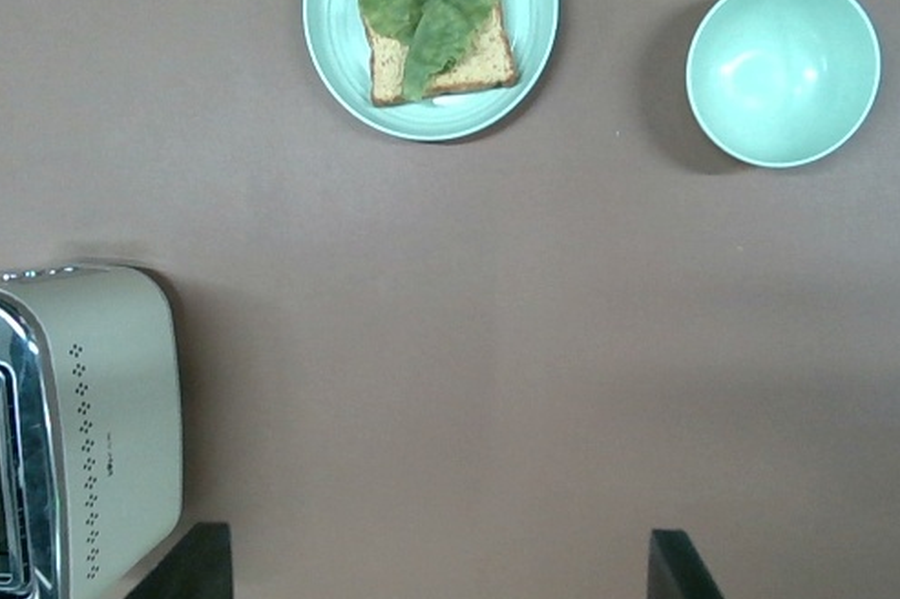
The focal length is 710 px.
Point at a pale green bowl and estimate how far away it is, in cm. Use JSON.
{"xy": [785, 55], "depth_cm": 53.9}
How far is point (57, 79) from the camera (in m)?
0.597
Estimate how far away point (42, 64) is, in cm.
59.6
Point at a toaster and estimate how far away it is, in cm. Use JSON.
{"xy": [39, 378], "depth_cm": 44.0}
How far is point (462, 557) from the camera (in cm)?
62.4
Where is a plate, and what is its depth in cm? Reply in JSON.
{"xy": [336, 37], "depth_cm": 56.2}
